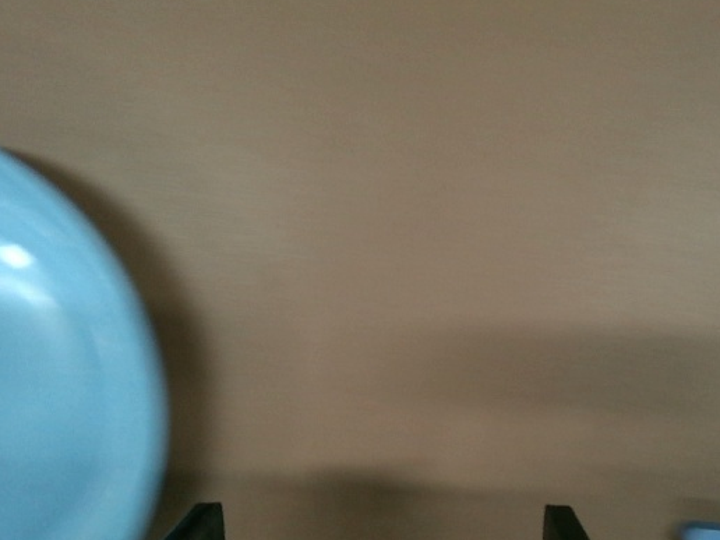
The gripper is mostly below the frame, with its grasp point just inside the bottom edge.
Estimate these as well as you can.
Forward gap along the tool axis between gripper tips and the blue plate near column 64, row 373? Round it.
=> Approximately 4 centimetres.
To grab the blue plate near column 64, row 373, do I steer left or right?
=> Left.
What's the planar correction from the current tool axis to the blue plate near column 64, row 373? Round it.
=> Left 12 centimetres, up 4 centimetres.
